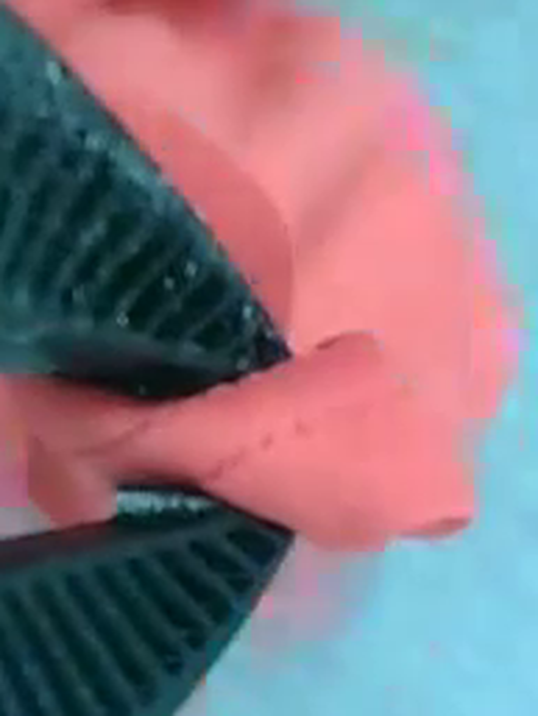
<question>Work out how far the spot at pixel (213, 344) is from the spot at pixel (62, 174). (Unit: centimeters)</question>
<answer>Approximately 2.7 cm.</answer>
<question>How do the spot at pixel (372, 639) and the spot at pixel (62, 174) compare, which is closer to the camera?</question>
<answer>That's the spot at pixel (62, 174).</answer>
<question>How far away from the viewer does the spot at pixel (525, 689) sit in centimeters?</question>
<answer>The spot at pixel (525, 689) sits about 47.0 cm away.</answer>
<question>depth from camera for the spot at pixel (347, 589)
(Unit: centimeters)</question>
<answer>That's 43.9 cm.</answer>
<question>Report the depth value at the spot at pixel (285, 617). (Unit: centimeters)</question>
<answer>Depth: 43.7 cm.</answer>
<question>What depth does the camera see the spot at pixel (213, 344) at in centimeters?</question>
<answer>About 12.3 cm.</answer>
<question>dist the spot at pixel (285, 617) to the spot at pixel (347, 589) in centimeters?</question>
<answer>The distance is about 2.4 cm.</answer>
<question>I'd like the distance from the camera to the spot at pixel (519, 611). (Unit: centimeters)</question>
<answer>I'd say 45.9 cm.</answer>
